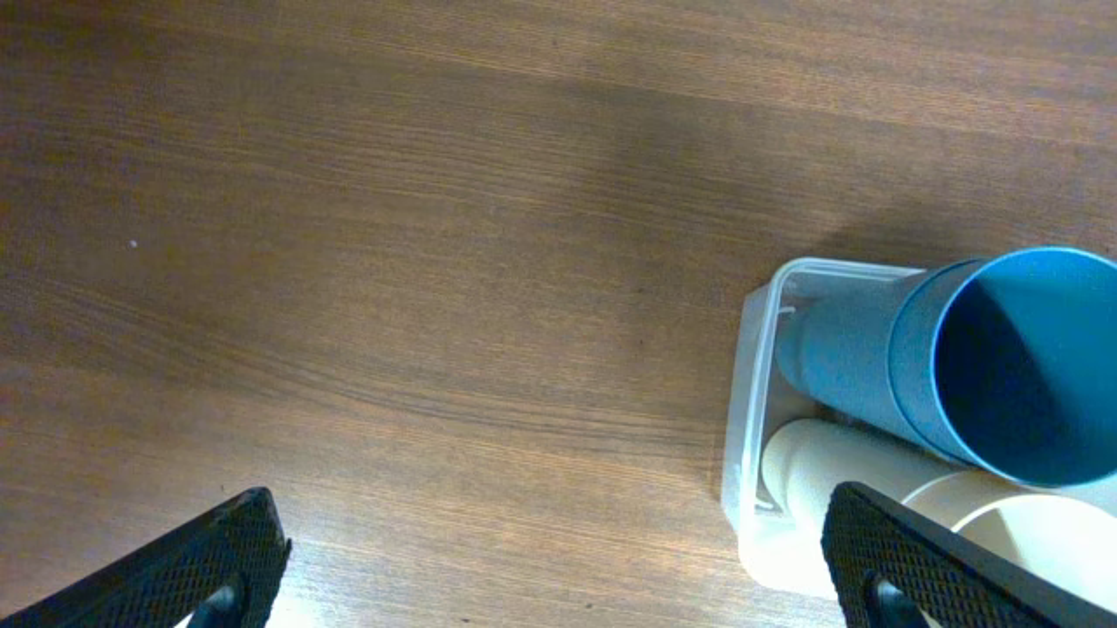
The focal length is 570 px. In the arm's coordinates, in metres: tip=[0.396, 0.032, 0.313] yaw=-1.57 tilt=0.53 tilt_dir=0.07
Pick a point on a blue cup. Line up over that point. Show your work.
Blue cup: pixel (960, 354)
Going straight down, the gripper lands at: (577, 394)
Error right in the picture ≈ 0.204 m
Error up in the picture ≈ 0.030 m
Picture right, in the arm's axes = (cos(yaw), sin(yaw)) = (cos(-1.57), sin(-1.57)) = (0.001, -1.000)
Picture up, in the arm's axes = (-sin(yaw), cos(yaw)) = (1.000, 0.001)
Move = error right × picture right + error up × picture up = 0.204 × (0.001, -1.000) + 0.030 × (1.000, 0.001) = (0.030, -0.204) m
Goal = tip + move = (0.396, 0.032) + (0.030, -0.204) = (0.426, -0.172) m
Distance to move = √(0.030² + (-0.204)²) = 0.206 m
Already lined up (within 0.02 m)? 0.206 ≥ 0.02, so no
